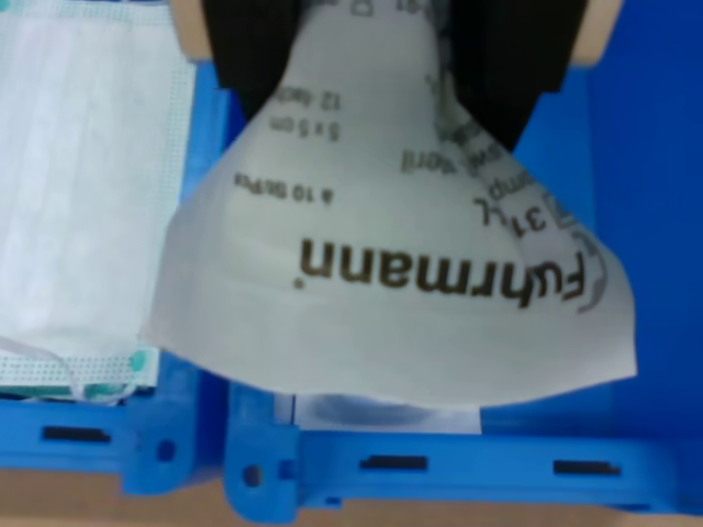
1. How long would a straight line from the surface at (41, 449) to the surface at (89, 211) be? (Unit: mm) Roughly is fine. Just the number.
102
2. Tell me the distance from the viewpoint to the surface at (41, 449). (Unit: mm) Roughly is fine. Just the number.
206
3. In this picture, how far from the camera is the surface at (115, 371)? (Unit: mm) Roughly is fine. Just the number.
249
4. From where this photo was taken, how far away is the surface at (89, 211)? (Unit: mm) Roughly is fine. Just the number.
272
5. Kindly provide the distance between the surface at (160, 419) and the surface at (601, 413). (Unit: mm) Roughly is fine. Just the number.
182
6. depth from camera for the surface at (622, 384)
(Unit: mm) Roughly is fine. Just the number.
265
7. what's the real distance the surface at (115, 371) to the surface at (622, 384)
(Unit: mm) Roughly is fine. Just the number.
191
